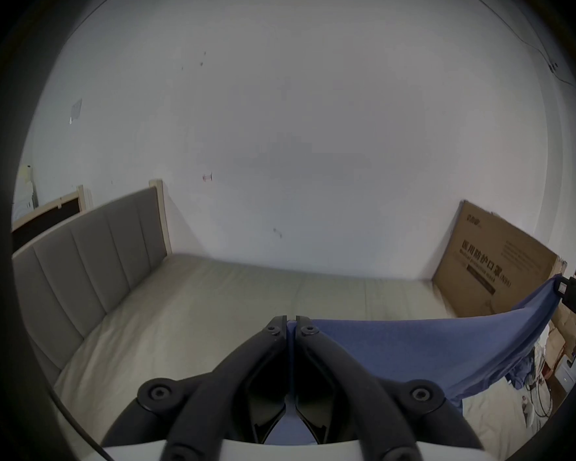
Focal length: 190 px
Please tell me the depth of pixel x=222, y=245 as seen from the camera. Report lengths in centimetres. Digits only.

85.0

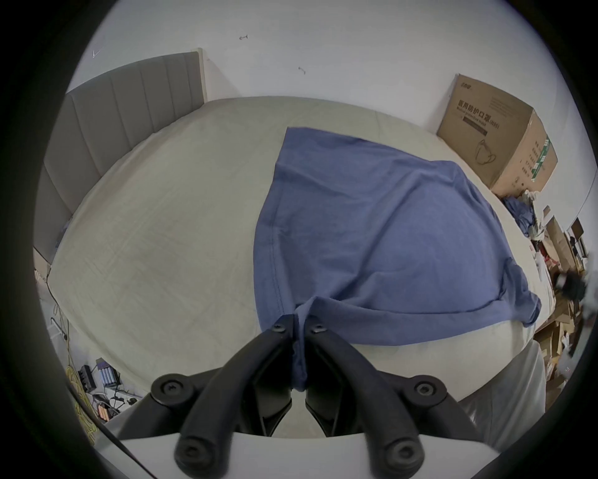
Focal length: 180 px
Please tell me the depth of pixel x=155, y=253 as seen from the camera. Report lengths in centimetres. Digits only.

17.8

